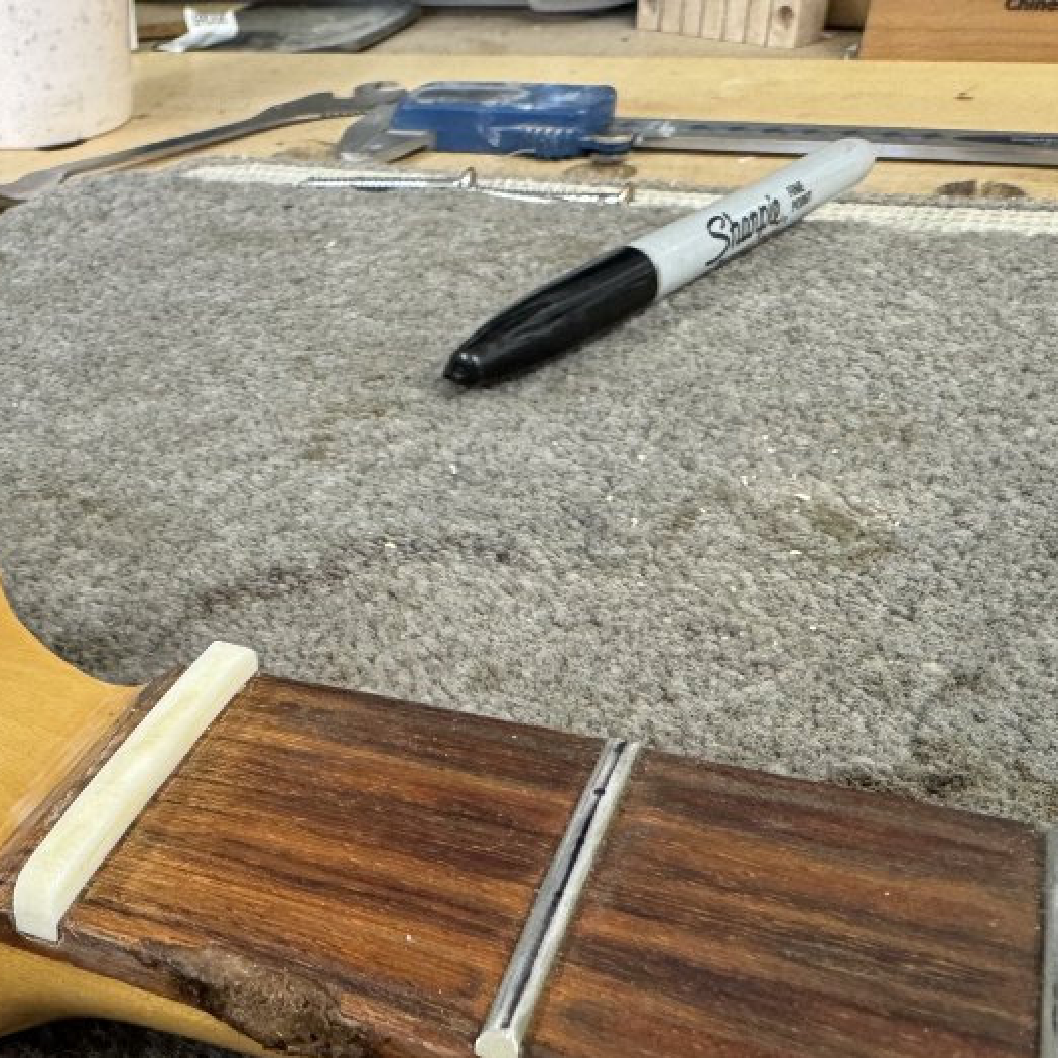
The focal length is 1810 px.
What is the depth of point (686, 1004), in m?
0.14
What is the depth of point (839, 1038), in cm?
13.7
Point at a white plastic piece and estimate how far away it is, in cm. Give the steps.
Pixel: (125, 790)
Edges: (17, 928), (238, 645)
Size in the image = sqrt((238 - 17)**2 + (928 - 645)**2) = 359 px
Physical size ~ 3.3 cm
Depth = focal length * physical size / size in the image = 1810 * 3.3 / 359 = 16.6 cm
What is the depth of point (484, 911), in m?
0.15
